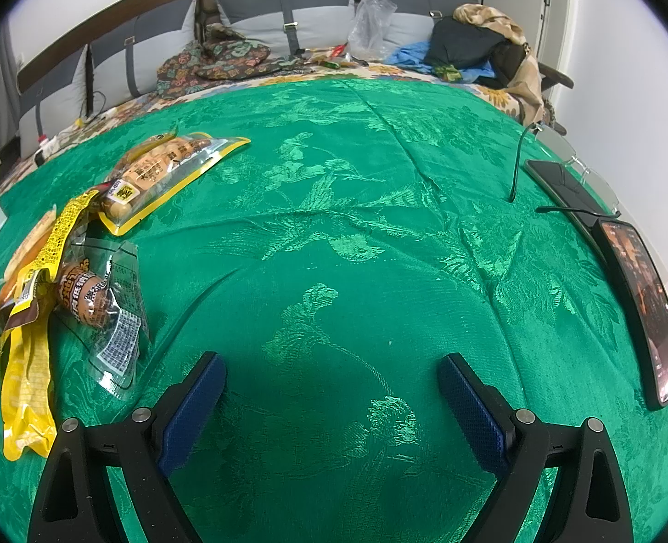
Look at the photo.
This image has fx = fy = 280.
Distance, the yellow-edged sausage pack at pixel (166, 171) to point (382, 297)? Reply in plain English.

It comes to 0.188 metres.

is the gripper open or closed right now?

it's open

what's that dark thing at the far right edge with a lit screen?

it looks like a smartphone with its screen on.

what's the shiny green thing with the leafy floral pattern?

a fabric cover or cloth

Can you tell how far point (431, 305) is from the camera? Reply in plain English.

0.132 metres from the camera.

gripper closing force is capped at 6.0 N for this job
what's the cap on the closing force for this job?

the closing force is capped at 6.0 N.

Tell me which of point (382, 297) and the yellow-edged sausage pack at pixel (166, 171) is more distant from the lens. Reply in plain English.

The yellow-edged sausage pack at pixel (166, 171) lies farther out.

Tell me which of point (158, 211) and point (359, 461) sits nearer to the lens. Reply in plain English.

The nearer one is point (359, 461).

